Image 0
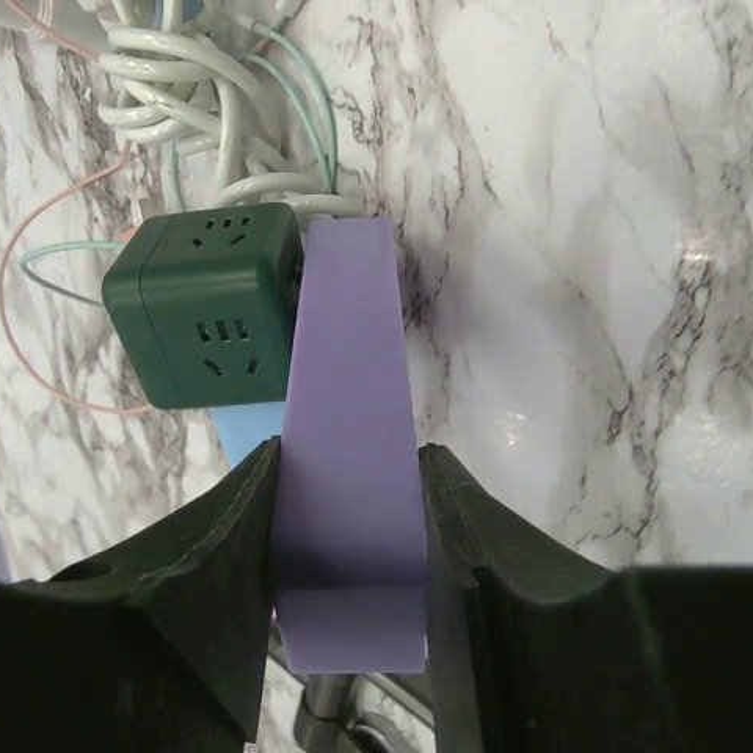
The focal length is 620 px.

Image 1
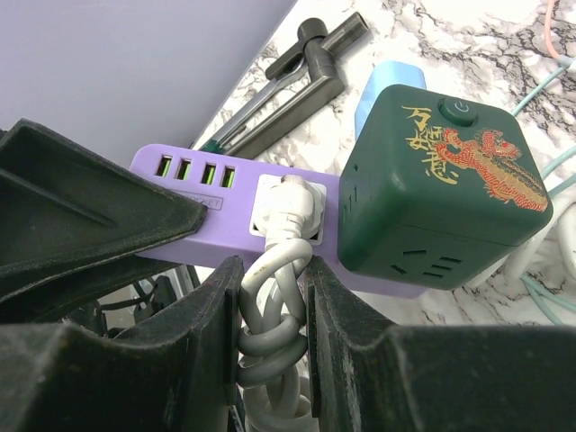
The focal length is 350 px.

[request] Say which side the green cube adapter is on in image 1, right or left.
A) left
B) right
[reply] B
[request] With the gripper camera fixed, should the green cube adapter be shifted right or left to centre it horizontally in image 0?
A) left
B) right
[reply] B
